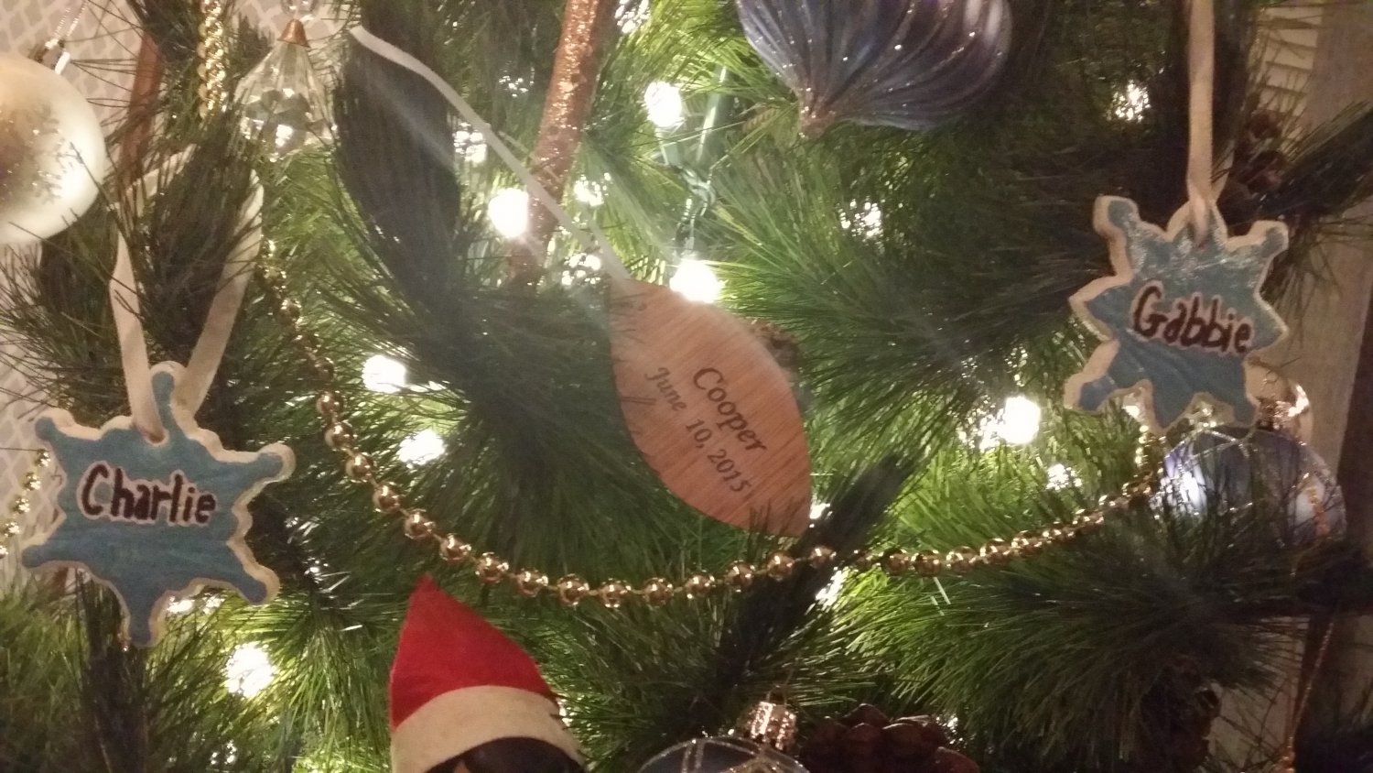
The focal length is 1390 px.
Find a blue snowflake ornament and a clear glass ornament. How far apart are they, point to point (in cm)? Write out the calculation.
Blue snowflake ornament: pixel (156, 508), depth ≈ 38.4 cm
Clear glass ornament: pixel (286, 96), depth ≈ 47.7 cm
Difference in the image plane ≈ 13.4 cm
Depth difference = 47.7 - 38.4 = 9.3 cm
Distance = √(difference in the image plane² + depth difference²) = √(13.4² + 9.3²) = 16.3 cm
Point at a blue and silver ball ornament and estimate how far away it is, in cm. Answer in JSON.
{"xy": [1254, 479], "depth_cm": 45.4}
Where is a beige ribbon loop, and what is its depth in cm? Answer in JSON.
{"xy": [211, 324], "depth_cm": 39.0}
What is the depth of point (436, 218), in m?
0.37
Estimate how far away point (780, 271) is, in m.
0.50
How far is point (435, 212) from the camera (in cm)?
37.4
